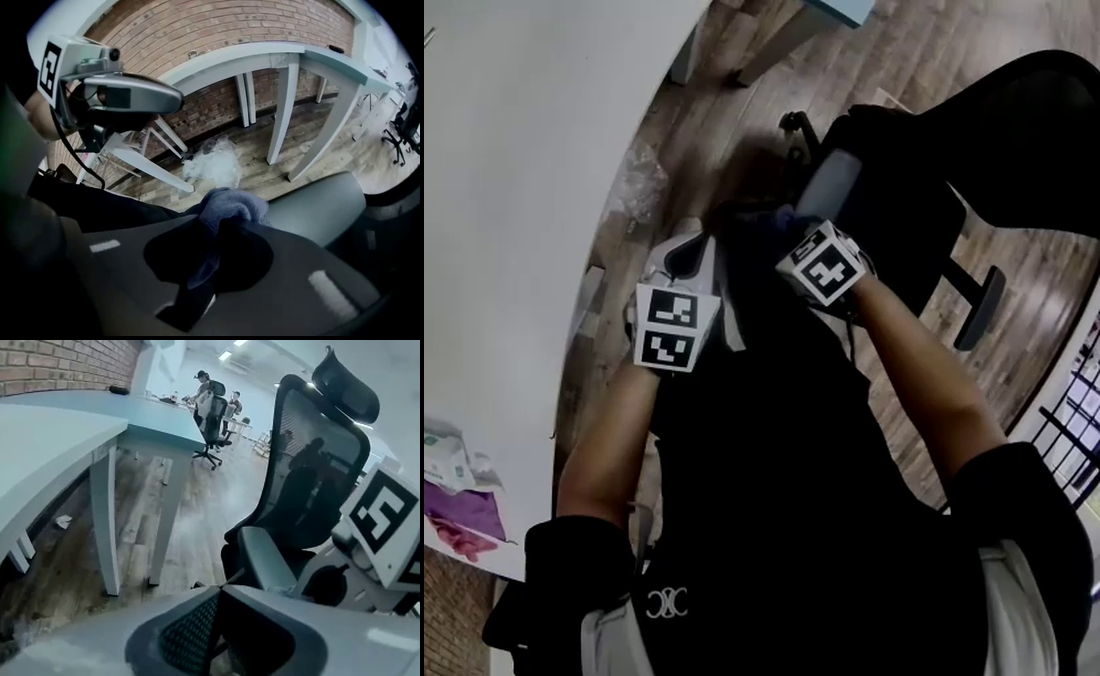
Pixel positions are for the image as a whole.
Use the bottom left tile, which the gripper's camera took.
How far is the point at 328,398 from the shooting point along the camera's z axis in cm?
42.2

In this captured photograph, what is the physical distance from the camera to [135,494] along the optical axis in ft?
4.530

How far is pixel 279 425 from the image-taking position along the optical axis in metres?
0.426

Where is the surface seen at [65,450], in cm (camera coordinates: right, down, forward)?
(-16.4, -6.5, 15.1)

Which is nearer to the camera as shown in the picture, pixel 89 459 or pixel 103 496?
pixel 89 459

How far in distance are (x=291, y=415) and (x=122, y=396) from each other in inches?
46.04

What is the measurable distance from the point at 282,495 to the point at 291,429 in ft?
0.675

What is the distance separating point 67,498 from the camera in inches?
41.10

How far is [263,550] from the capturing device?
311 mm

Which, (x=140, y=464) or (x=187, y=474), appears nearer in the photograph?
(x=187, y=474)

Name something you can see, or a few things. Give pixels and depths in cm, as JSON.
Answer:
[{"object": "armrest", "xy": [265, 556], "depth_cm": 29.7}]

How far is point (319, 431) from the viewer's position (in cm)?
45.3

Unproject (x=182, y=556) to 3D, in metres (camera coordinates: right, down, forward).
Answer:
(-0.172, 0.312, 1.031)

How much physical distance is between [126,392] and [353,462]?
1.489 metres

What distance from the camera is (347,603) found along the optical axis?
12.8cm

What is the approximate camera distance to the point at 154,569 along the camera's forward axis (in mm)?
731

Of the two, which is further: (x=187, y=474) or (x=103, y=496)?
(x=187, y=474)

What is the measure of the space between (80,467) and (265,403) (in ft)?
18.272
